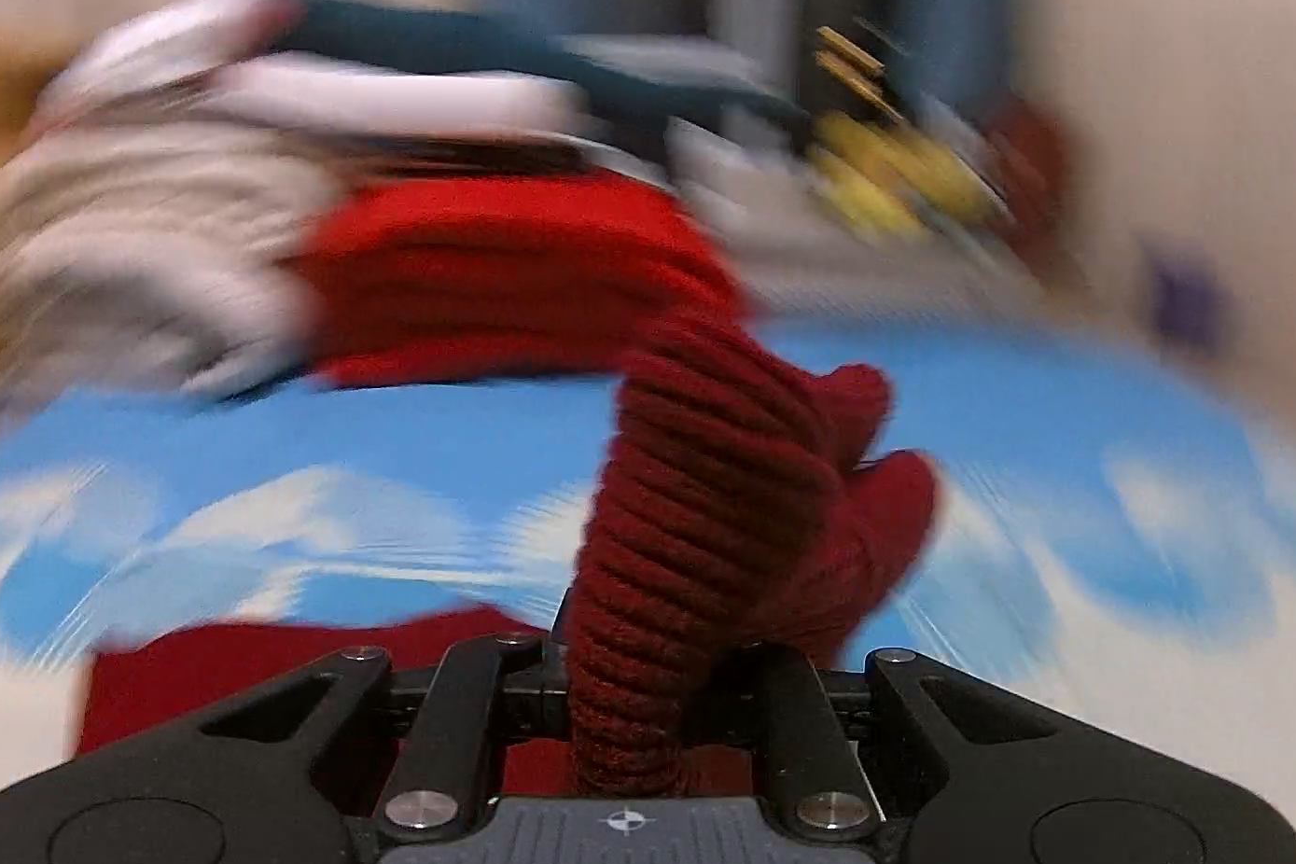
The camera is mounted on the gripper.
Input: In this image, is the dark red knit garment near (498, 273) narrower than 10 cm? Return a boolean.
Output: false
